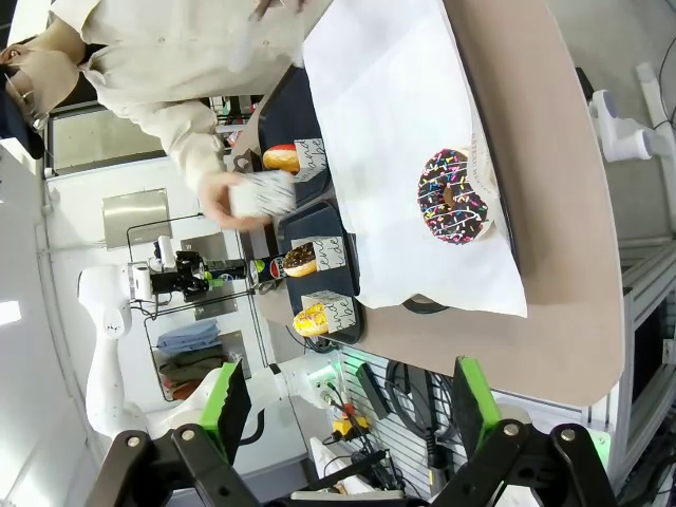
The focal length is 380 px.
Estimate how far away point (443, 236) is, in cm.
36.5
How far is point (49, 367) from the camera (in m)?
2.574
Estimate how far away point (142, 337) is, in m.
3.476
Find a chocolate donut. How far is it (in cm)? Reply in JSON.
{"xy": [454, 210], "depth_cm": 34.4}
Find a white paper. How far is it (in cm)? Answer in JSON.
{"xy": [330, 250], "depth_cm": 65.3}
